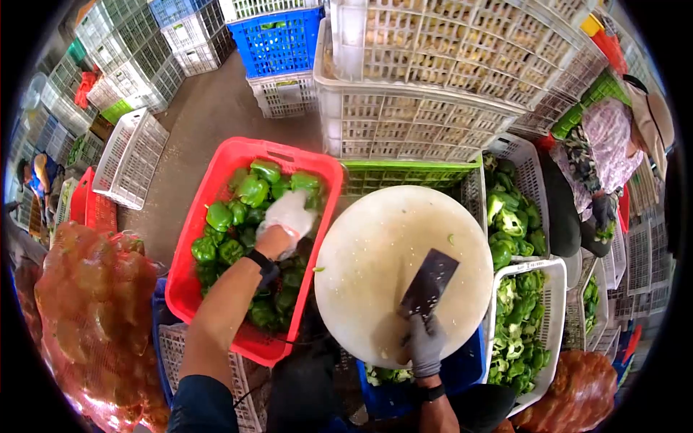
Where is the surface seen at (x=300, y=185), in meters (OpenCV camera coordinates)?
(-0.132, -0.053, 0.656)

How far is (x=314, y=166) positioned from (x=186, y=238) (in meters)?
0.457

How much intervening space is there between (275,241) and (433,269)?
1.099 feet

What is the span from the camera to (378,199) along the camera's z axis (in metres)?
0.556

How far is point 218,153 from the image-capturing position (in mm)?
628

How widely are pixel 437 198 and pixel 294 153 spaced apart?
1.386ft

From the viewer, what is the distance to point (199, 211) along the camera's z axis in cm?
59.1

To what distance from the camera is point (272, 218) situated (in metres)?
0.437

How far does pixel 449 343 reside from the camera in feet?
1.408

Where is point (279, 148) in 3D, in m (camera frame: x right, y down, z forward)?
(-0.193, -0.160, 0.625)

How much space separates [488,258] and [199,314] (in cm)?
65.6

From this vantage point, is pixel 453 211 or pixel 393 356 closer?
pixel 393 356

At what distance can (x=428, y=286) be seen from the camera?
427 millimetres

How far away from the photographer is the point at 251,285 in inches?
13.04

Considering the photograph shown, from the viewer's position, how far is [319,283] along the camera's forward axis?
48.9 cm

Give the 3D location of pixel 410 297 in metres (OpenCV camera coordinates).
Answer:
(0.147, 0.209, 0.447)

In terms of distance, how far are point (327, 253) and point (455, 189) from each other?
571mm

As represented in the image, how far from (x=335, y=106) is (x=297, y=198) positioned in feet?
0.695

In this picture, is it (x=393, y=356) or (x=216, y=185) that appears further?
(x=216, y=185)

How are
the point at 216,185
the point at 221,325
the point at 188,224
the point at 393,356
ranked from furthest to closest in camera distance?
the point at 216,185
the point at 188,224
the point at 393,356
the point at 221,325

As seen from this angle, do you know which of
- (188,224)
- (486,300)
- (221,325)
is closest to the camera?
(221,325)

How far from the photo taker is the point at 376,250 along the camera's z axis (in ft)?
1.696

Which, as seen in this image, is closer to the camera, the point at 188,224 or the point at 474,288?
the point at 474,288
